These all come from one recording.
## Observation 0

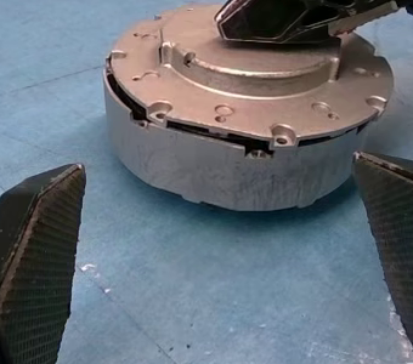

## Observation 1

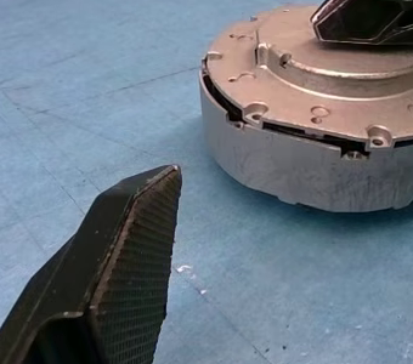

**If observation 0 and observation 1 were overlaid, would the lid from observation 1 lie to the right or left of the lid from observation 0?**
Right.

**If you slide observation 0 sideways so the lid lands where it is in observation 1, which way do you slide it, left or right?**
Right.

